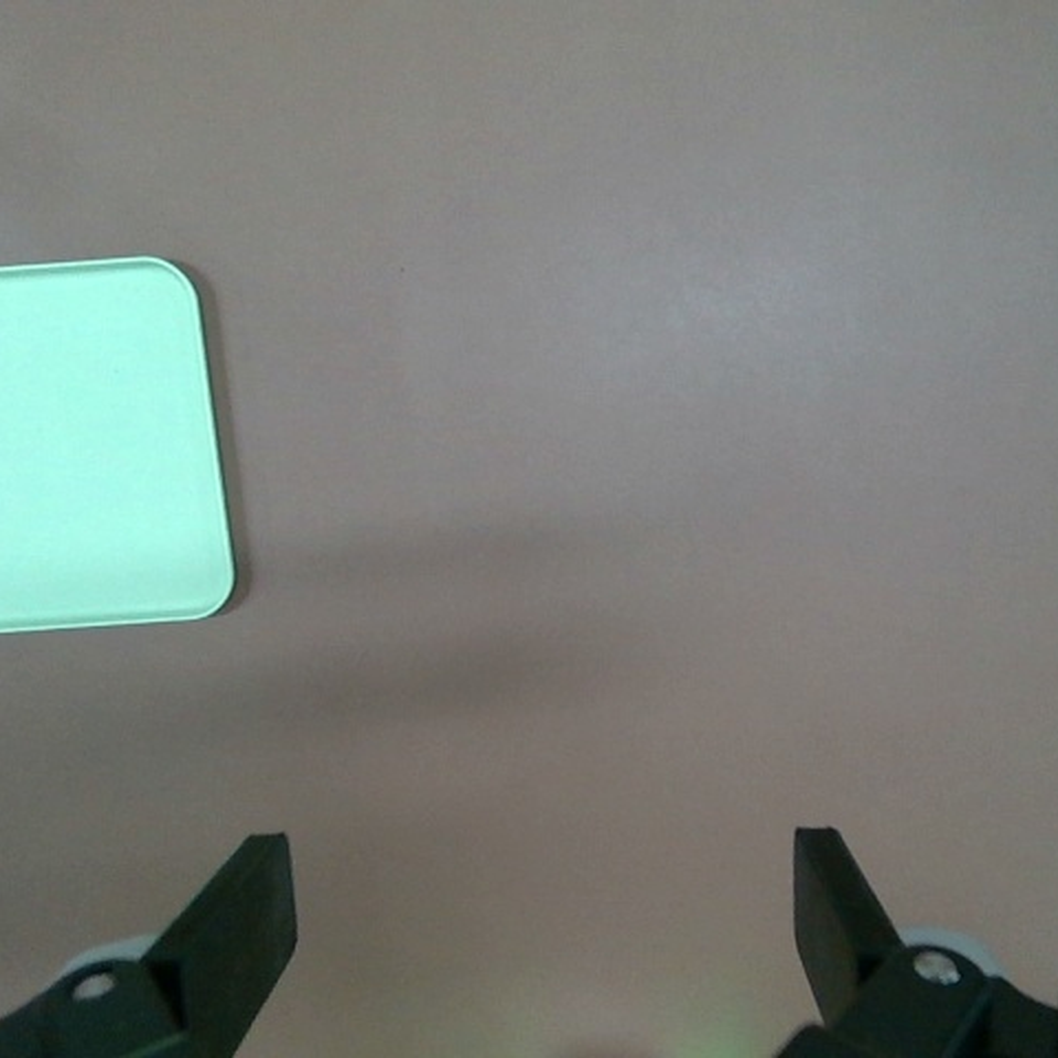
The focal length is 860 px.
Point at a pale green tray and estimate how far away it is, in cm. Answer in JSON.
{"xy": [54, 441], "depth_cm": 62.8}
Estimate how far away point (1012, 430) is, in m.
0.634
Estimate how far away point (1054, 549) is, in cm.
64.8
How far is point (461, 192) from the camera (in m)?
0.606
